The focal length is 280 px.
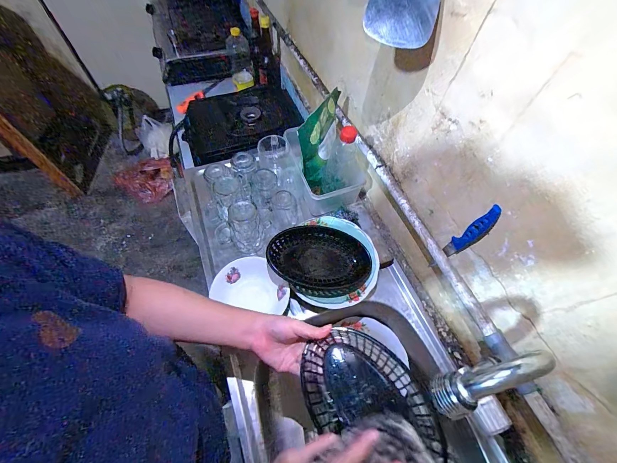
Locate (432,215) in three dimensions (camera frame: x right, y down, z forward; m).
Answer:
(0.235, -0.031, 0.532)

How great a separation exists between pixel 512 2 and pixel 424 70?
0.476 ft

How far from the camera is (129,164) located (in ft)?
5.668

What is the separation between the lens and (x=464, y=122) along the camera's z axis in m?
0.417

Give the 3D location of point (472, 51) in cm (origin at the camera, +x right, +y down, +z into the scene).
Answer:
(22.0, -24.1, 37.6)

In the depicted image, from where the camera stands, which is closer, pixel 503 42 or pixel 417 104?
pixel 503 42

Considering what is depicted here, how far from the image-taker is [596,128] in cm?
28.2

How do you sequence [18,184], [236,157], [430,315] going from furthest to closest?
[18,184] → [236,157] → [430,315]

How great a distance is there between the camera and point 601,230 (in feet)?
0.990

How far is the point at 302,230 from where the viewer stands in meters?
0.597

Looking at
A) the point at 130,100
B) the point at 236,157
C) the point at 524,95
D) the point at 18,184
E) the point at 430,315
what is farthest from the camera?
the point at 130,100

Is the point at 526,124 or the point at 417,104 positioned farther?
the point at 417,104

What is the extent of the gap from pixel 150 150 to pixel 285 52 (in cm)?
121.9

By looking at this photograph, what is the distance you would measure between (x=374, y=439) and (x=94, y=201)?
1.856 m

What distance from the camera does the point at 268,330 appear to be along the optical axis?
1.319 feet

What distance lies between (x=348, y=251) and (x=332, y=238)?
1.76 inches

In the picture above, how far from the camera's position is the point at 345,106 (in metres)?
0.736

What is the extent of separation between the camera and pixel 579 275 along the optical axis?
1.100ft

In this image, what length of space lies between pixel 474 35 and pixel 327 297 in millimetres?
480

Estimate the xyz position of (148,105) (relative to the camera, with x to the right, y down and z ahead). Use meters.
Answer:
(-1.118, -0.877, 1.958)

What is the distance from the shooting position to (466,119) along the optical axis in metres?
0.413

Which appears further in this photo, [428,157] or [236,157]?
[236,157]

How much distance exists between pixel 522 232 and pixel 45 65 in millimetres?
2336
